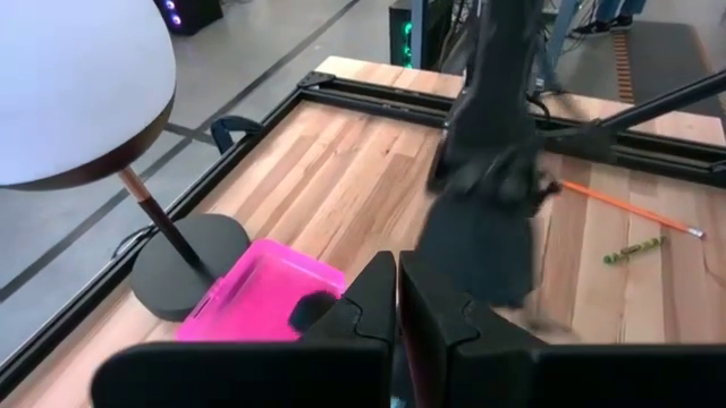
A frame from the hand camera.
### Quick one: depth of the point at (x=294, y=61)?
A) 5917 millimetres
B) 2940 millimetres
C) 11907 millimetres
B)

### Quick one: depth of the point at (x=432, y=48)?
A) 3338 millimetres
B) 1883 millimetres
B)

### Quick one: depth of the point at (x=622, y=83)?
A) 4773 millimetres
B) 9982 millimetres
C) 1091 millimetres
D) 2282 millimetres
D)

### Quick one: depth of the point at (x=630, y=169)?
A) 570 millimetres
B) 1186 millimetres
A)

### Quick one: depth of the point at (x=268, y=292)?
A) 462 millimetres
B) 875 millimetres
A)

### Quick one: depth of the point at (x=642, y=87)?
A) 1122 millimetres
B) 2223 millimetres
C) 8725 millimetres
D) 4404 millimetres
B)

